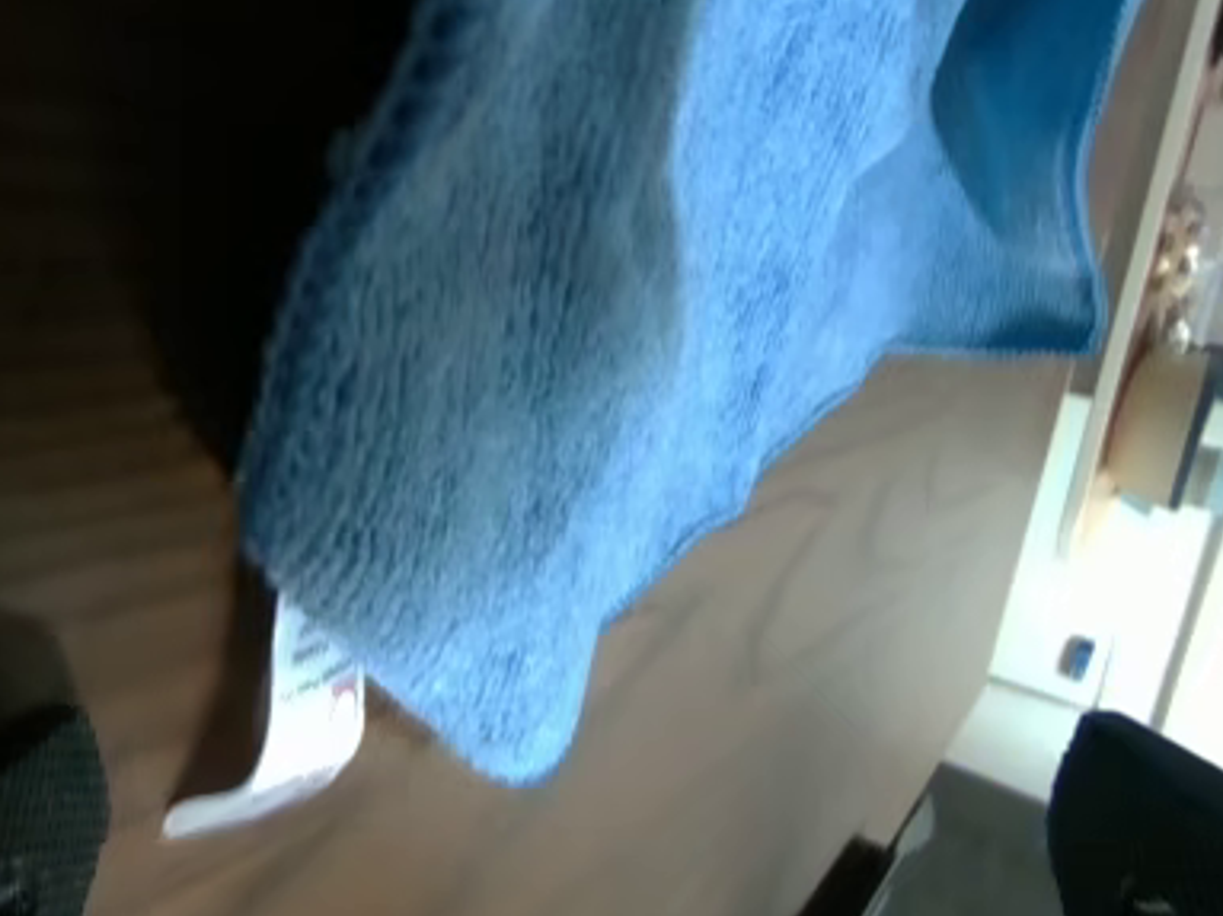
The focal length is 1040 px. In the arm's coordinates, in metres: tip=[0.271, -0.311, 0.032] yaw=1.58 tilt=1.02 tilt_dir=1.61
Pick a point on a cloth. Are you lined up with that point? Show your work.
Cloth: pixel (710, 164)
Where the gripper would land if it went straight down: (348, 662)
Error right in the picture ≈ 0.081 m
Error up in the picture ≈ 0.037 m
Picture right, in the arm's axes = (cos(yaw), sin(yaw)) = (cos(1.58), sin(1.58)) = (-0.009, 1.000)
Picture up, in the arm's axes = (-sin(yaw), cos(yaw)) = (-1.000, -0.009)
Move = error right × picture right + error up × picture up = 0.081 × (-0.009, 1.000) + 0.037 × (-1.000, -0.009) = (-0.038, 0.081) m
Goal = tip + move = (0.271, -0.311) + (-0.038, 0.081) = (0.233, -0.230) m
Length of the move = √((-0.038)² + 0.081²) = 0.089 m
Lined up (within 0.02 m)? 0.089 ≥ 0.02, so no
